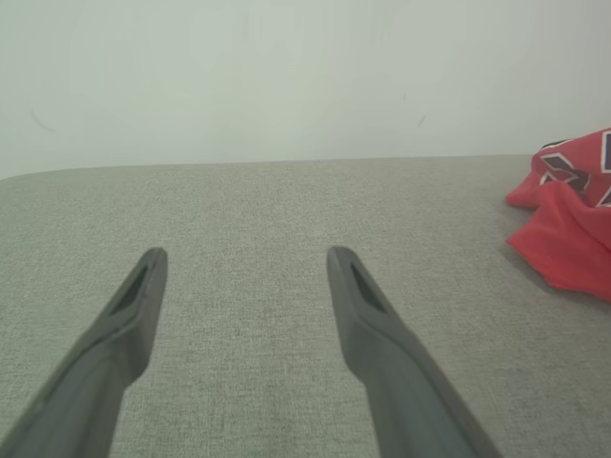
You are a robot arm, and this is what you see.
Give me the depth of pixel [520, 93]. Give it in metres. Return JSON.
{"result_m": 0.665}
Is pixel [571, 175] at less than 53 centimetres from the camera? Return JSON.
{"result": true}
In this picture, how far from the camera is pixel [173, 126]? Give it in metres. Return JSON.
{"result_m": 0.599}
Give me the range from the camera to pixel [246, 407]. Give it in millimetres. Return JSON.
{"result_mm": 195}
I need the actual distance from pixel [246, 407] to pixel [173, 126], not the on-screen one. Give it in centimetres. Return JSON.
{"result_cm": 50.6}
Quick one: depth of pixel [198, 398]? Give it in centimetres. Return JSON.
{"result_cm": 19.6}
